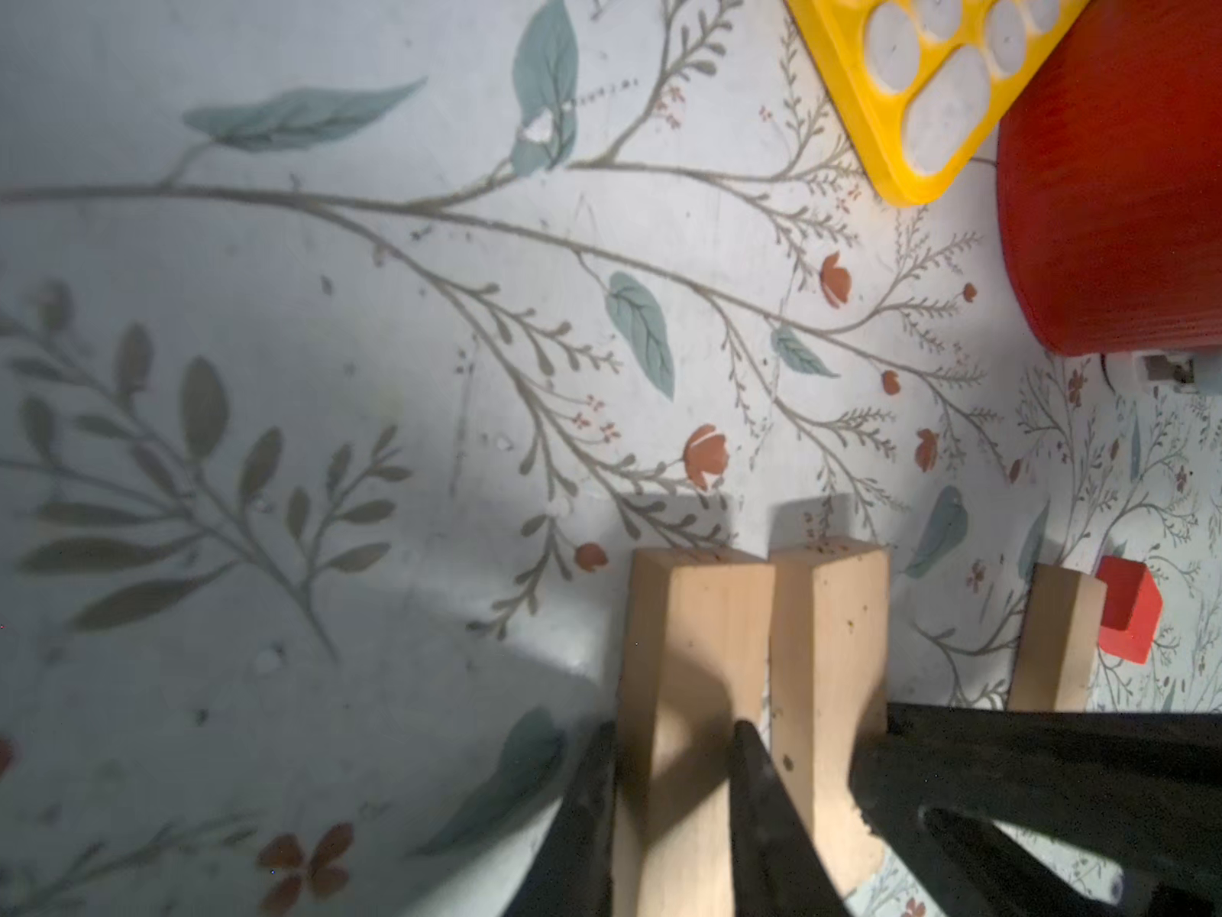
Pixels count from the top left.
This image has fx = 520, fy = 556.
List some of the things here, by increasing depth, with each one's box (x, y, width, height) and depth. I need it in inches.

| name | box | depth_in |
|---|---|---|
| yellow plastic tray | [787, 0, 301, 206] | 4.2 |
| white plastic part | [864, 2, 57, 92] | 4.5 |
| white plastic part | [902, 46, 89, 129] | 4.9 |
| white plastic part | [1101, 352, 57, 45] | 8.1 |
| red cube | [1096, 556, 66, 107] | 8.1 |

